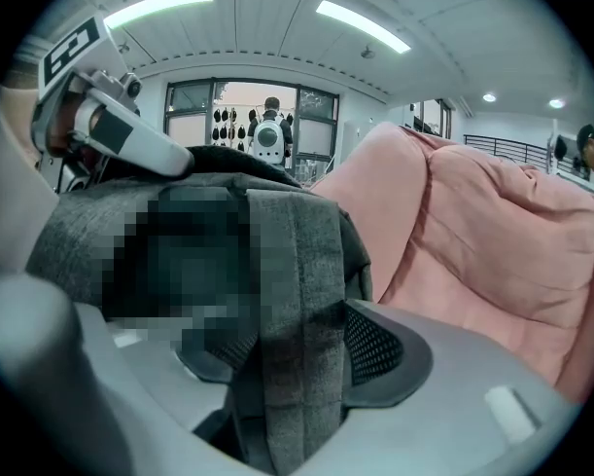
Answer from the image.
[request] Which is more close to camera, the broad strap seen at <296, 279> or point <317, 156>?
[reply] broad strap seen at <296, 279>
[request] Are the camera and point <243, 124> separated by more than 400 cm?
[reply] no
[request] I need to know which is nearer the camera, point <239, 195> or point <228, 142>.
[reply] point <239, 195>
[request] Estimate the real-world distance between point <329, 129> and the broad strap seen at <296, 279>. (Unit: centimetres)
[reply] 376
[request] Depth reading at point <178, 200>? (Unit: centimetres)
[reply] 8
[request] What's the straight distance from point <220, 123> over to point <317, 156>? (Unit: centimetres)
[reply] 218
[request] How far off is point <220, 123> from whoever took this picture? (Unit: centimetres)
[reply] 221
